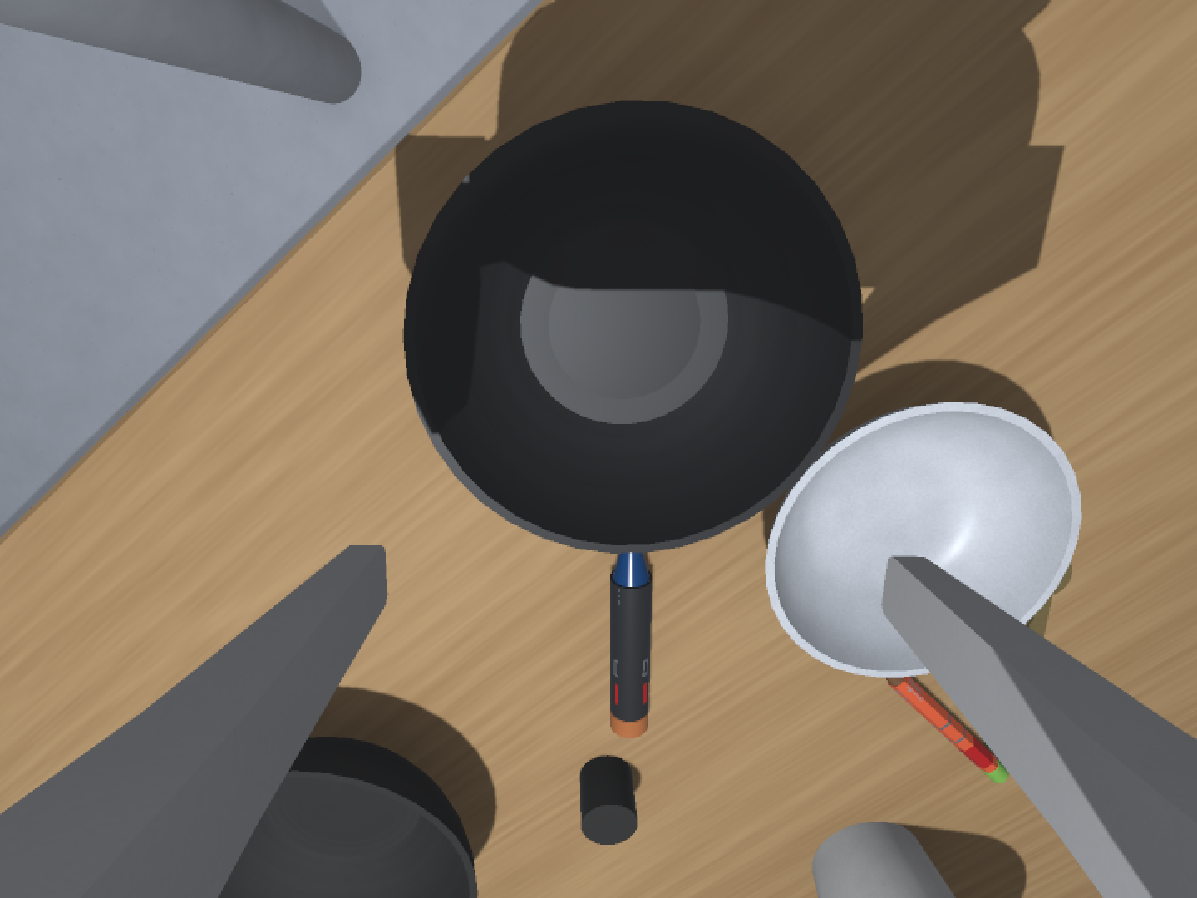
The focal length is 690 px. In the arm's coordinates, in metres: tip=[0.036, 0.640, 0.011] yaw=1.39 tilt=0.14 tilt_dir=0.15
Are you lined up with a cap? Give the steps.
Cap: pixel (607, 800)
Going straight down, the gripper lands at: (606, 406)
Offset right in the image ≈ 0.005 m
Offset up in the image ≈ -0.165 m
Image right, in the arm's axes = (cos(yaw), sin(yaw)) = (cos(1.39), sin(1.39)) = (0.180, 0.984)
Image up, in the arm's axes = (-sin(yaw), cos(yaw)) = (-0.984, 0.180)
Move = offset right * image right + offset up * image up = 0.005 * (0.180, 0.984) + (-0.165) * (-0.984, 0.180) = (0.163, -0.025) m
New position = tip + move = (0.036, 0.640) + (0.163, -0.025) = (0.199, 0.615) m
Distance to move = sqrt(0.163^2 + (-0.025)^2) = 0.165 m
Lined up (within 0.02 m)? 0.165 >= 0.02, so no
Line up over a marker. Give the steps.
Marker: pixel (630, 646)
Going straight down, the gripper lands at: (606, 406)
Offset right in the image ≈ 0.012 m
Offset up in the image ≈ -0.092 m
Image right, in the arm's axes = (cos(yaw), sin(yaw)) = (cos(1.39), sin(1.39)) = (0.180, 0.984)
Image up, in the arm's axes = (-sin(yaw), cos(yaw)) = (-0.984, 0.180)
Move = offset right * image right + offset up * image up = 0.012 * (0.180, 0.984) + (-0.092) * (-0.984, 0.180) = (0.093, -0.005) m
New position = tip + move = (0.036, 0.640) + (0.093, -0.005) = (0.129, 0.635) m
Distance to move = sqrt(0.093^2 + (-0.005)^2) = 0.093 m
Lined up before moving (within 0.02 m)? 0.093 >= 0.02, so no
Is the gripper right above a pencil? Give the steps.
Pencil: pixel (948, 727)
Going straight down, the gripper lands at: (606, 406)
Offset right in the image ≈ 0.152 m
Offset up in the image ≈ -0.143 m
Image right, in the arm's axes = (cos(yaw), sin(yaw)) = (cos(1.39), sin(1.39)) = (0.180, 0.984)
Image up, in the arm's axes = (-sin(yaw), cos(yaw)) = (-0.984, 0.180)
Move = offset right * image right + offset up * image up = 0.152 * (0.180, 0.984) + (-0.143) * (-0.984, 0.180) = (0.168, 0.124) m
New position = tip + move = (0.036, 0.640) + (0.168, 0.124) = (0.204, 0.764) m
Distance to move = sqrt(0.168^2 + 0.124^2) = 0.209 m
Lined up (within 0.02 m)? 0.209 >= 0.02, so no
